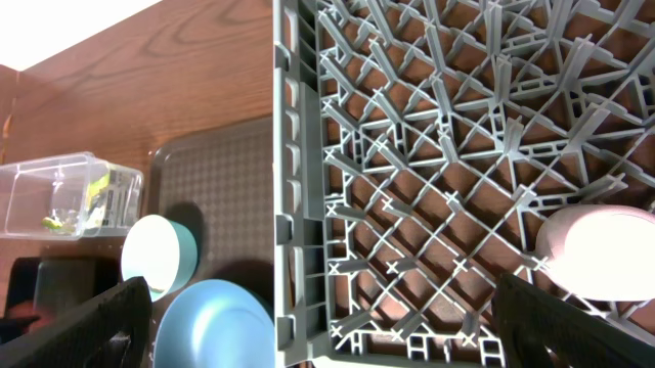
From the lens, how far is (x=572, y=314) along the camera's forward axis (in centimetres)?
6.9

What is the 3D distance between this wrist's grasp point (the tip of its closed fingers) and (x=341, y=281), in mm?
297

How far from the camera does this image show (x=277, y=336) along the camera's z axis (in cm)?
30.0

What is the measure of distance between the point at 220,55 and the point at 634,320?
59.8 centimetres

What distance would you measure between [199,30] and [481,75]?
480 mm

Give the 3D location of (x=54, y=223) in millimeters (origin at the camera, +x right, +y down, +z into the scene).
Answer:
(-392, 60, 478)

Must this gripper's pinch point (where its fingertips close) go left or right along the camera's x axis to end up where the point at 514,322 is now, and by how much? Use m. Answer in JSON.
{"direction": "right", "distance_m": 0.047}

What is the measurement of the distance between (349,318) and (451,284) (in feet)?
0.35

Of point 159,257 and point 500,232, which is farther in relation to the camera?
point 159,257

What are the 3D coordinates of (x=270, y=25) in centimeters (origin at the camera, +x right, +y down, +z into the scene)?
(-8.3, -24.2, 50.9)

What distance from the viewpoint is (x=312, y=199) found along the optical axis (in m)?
0.38

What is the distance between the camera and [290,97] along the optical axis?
0.39 metres

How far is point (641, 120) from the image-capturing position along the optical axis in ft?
0.91

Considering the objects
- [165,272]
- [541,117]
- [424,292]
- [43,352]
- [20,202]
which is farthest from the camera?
[20,202]

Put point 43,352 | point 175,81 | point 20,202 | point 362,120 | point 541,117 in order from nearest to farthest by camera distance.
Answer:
point 43,352 < point 541,117 < point 362,120 < point 175,81 < point 20,202

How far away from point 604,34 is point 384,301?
335 mm

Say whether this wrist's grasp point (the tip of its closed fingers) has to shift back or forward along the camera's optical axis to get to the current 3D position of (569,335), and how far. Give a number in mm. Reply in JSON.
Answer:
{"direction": "back", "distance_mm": 28}

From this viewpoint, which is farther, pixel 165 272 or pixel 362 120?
pixel 165 272

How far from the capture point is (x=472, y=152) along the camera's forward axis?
339mm

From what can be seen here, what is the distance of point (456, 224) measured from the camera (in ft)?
1.11

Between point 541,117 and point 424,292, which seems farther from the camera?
point 424,292

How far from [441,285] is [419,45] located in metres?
0.27

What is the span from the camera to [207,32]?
573 mm

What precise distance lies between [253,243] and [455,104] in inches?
11.93

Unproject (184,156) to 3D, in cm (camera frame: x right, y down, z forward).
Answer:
(-22.6, -4.1, 53.8)

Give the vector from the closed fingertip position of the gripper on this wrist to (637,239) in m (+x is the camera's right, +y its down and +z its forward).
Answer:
(0.191, 0.000, 0.106)

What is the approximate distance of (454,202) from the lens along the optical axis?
0.28 metres
